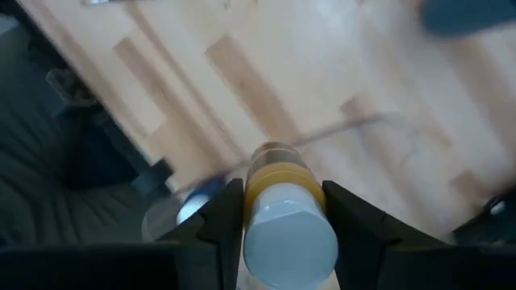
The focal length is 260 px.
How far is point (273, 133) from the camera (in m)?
0.326
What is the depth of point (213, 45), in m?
0.314
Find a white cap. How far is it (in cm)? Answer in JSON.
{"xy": [291, 246], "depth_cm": 7.2}
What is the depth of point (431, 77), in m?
0.305
